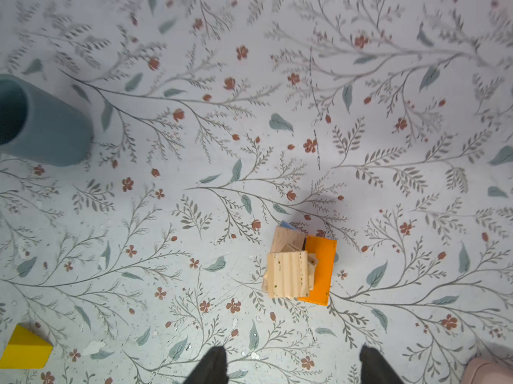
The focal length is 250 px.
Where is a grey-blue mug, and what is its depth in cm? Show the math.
Position in the image: (32, 111)
Edges: (17, 156), (43, 90)
Apparent span = sqrt((43 - 17)^2 + (156 - 90)^2) = 71 px
Real span: about 7.1 cm
Depth = focal length * real span / apparent span = 250 * 7.1 / 71 = 25.0 cm
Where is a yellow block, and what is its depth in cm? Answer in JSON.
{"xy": [27, 351], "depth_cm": 30.2}
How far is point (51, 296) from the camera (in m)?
0.322
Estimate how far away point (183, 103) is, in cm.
32.0
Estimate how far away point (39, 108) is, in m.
0.260
